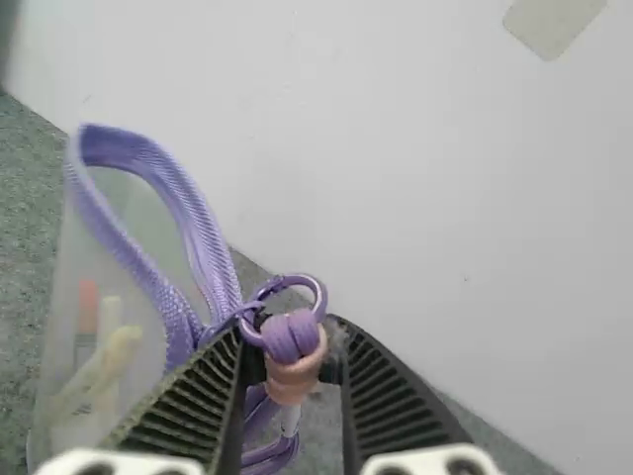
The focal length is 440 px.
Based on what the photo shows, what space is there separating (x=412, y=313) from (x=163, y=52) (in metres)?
0.389

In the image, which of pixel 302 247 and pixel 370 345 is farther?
pixel 302 247

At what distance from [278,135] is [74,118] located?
0.829 ft

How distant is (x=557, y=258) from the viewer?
449mm

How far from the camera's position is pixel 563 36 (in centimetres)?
37.7

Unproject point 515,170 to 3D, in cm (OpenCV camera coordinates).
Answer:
(18.2, -6.5, 42.7)

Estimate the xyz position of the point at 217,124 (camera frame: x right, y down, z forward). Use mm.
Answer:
(-118, -124, 484)

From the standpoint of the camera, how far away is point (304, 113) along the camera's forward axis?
1.494 feet

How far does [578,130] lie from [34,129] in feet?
1.868

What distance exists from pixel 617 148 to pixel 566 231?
0.086 metres

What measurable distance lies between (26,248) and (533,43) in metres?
0.469

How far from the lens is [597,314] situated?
0.459 metres

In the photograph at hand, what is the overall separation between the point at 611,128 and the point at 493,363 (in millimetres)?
270

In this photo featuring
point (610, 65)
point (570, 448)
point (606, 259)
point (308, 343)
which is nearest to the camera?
point (308, 343)

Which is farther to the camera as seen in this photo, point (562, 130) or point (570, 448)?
point (570, 448)

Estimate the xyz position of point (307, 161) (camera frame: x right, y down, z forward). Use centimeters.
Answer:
(-2.0, -8.1, 47.3)

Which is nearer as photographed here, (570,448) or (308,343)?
(308,343)

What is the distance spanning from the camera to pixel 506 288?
0.472m

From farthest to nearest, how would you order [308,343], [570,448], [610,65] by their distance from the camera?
[570,448] → [610,65] → [308,343]

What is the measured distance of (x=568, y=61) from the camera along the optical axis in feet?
1.258

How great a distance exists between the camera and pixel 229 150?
1.613 ft

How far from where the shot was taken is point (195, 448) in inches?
3.15

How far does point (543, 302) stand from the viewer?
0.468 meters
